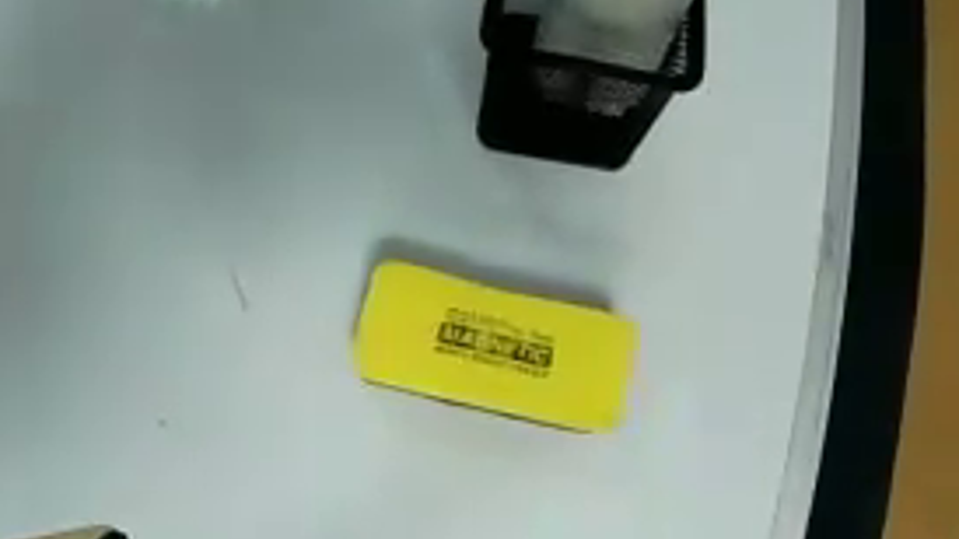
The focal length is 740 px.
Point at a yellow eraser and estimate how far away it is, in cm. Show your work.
Position in the image: (439, 334)
Opposite edges: (363, 317), (629, 381)
Size in the image = sqrt((629 - 363)**2 + (381 - 317)**2) = 274 px
Physical size ~ 10.8 cm
Depth = focal length * physical size / size in the image = 740 * 10.8 / 274 = 29.2 cm
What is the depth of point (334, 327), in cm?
30.6
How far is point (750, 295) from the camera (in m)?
0.336
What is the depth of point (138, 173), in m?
0.310
